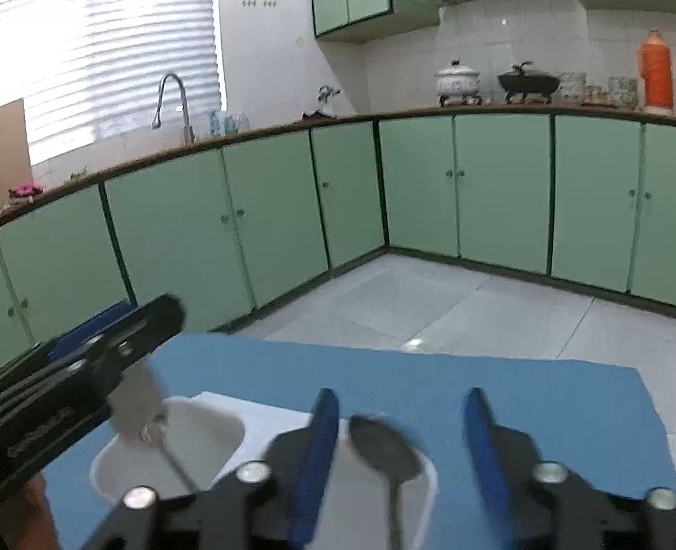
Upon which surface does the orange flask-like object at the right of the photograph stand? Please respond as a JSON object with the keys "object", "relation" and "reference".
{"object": "orange flask-like object", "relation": "on", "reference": "countertop"}

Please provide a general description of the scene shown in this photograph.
The photograph shows a kitchen with pale green cabinets, a long countertop and a tiled floor, with daylight entering through window blinds. In the foreground, dark gripper parts with blue inner surfaces extend over a blue surface that holds a white container and a dark, spoon-shaped utensil.

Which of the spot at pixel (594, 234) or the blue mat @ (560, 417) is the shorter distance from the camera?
The blue mat @ (560, 417) sits closer.

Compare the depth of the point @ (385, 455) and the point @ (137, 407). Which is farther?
My answer is the point @ (137, 407).

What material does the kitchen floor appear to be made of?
Glossy, light-coloured tiles

